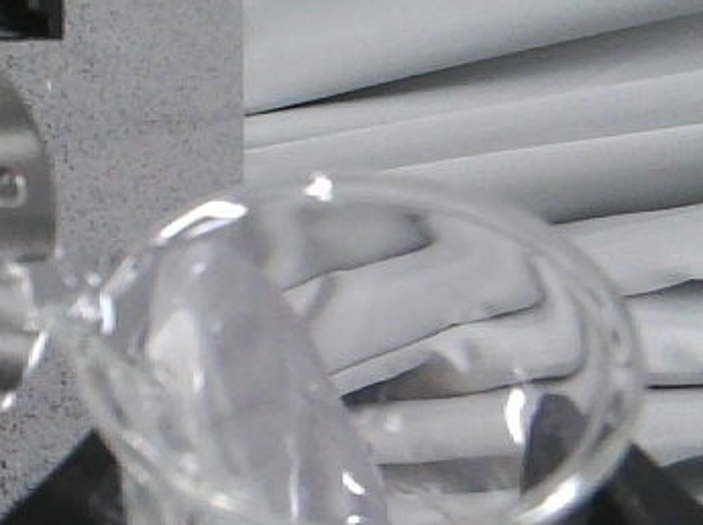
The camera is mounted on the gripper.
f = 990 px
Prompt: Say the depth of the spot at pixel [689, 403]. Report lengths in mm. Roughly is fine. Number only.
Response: 490

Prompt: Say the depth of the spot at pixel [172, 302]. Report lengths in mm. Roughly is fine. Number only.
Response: 142

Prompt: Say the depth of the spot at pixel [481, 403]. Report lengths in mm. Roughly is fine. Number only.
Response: 152

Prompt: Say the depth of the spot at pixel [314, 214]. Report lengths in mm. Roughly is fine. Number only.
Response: 202

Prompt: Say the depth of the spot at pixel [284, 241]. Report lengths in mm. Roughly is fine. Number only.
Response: 194

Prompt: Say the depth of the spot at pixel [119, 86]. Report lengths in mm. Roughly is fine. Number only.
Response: 489

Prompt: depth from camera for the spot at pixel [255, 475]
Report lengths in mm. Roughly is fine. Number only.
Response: 129

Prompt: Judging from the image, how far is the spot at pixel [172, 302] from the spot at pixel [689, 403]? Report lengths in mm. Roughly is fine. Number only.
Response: 401

